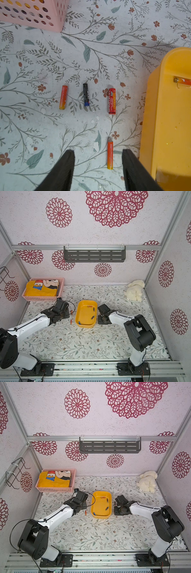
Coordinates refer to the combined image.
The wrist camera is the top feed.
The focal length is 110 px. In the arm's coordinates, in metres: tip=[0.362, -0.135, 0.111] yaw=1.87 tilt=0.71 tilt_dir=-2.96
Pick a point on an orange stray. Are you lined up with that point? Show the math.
Orange stray: pixel (110, 155)
Spot straight below the gripper: (95, 137)
Gap right in the image ≈ 0.025 m
Gap up in the image ≈ -0.028 m
Image right, in the arm's axes = (cos(yaw), sin(yaw)) = (cos(1.87), sin(1.87)) = (-0.295, 0.956)
Image up, in the arm's axes = (-sin(yaw), cos(yaw)) = (-0.956, -0.295)
Move = gap right × image right + gap up × image up = 0.025 × (-0.295, 0.956) + (-0.028) × (-0.956, -0.295) = (0.019, 0.032) m
Target = tip + move = (0.362, -0.135) + (0.019, 0.032) = (0.381, -0.103) m
Distance to move = √(0.019² + 0.032²) = 0.037 m
Lined up (within 0.02 m)? 0.037 ≥ 0.02, so no
